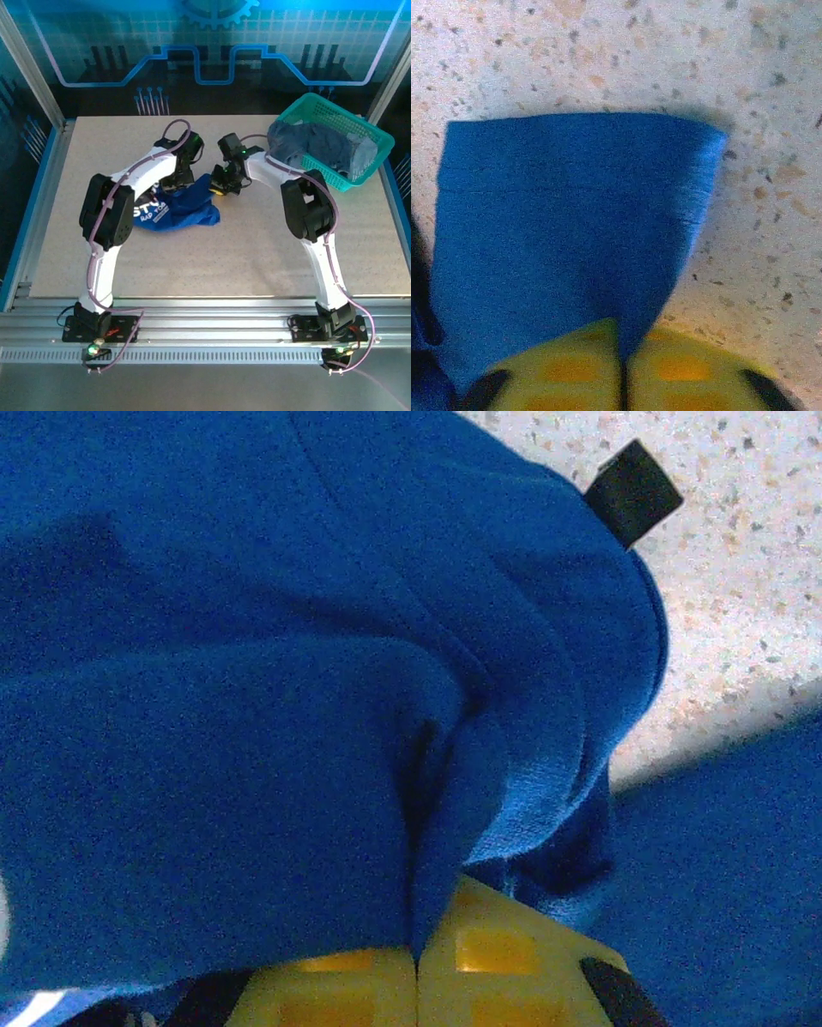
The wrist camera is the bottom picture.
> I want to know how far the spot at pixel [202, 574] is from the camera. Give it in inches. A rough figure will do. Digits only.
5
> I want to know how far the spot at pixel [742, 705] is from the camera. Give it in inches. A rough figure will do. Digits only.
5
> I want to know how far the royal blue t-shirt at [259, 732] is from the camera. Give it in inches. A rough figure will do. Digits only.
3
> I want to know how far the spot at pixel [79, 476] is from the camera. Give it in inches. A rough figure will do. Digits only.
5
> I want to know how far the spot at pixel [756, 607] is from the camera. Give it in inches. A rough figure will do. Digits only.
5
